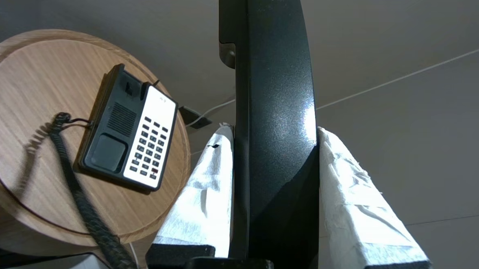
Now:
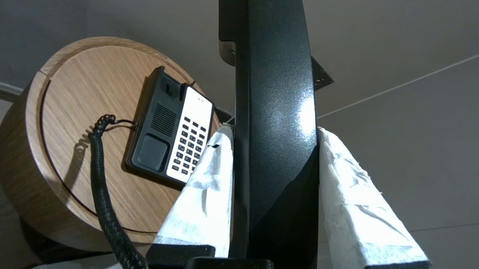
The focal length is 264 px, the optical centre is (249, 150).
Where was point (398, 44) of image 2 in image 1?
[359, 53]
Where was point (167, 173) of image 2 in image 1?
[124, 174]
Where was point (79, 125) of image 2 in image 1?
[25, 123]
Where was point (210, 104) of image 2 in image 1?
[174, 104]
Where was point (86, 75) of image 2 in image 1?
[36, 69]
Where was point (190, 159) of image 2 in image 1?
[150, 160]
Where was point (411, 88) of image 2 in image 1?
[372, 94]
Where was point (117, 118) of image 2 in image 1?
[72, 116]
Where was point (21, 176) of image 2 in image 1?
out of view
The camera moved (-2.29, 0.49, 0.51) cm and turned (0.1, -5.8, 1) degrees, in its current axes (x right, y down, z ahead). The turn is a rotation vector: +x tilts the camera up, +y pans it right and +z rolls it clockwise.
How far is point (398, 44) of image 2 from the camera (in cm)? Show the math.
Match in image 1: (359, 53)
Lens distortion: small
With the camera's turn undone = (359, 53) rotated by (-0.1, 5.8, -1) degrees = (390, 47)
Parallax in x = 390 - 398 = -8 px, too small to triangulate
Depth by eye ≈ 76.9 cm
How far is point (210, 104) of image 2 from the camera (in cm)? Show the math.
Match in image 1: (174, 104)
Lens distortion: small
With the camera's turn undone = (174, 104) rotated by (-0.1, 5.8, -1) degrees = (201, 107)
Parallax in x = 201 - 210 = -9 px, too small to triangulate
Depth by eye ≈ 59.4 cm
